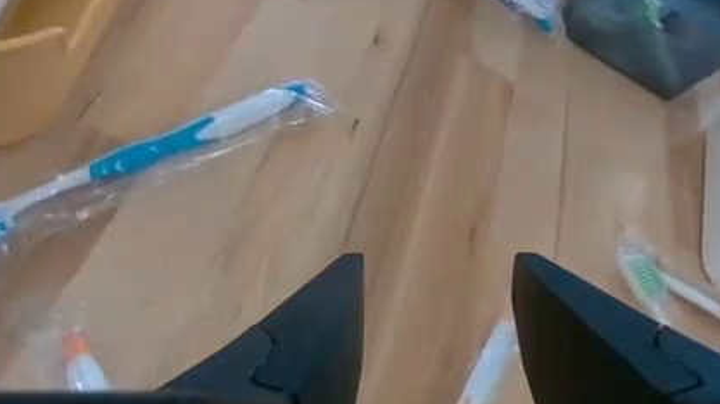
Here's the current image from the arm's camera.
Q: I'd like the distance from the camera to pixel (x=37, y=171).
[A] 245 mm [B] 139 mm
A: A
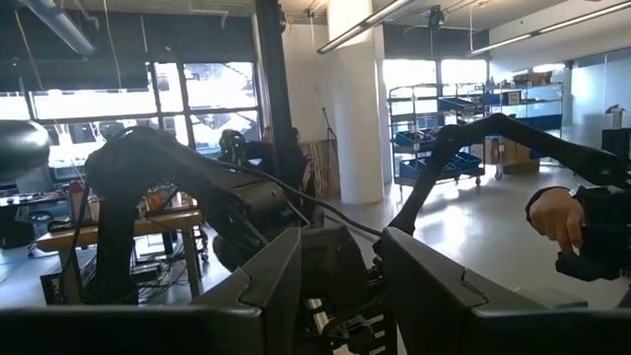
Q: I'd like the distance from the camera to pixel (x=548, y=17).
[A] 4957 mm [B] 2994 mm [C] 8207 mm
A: A
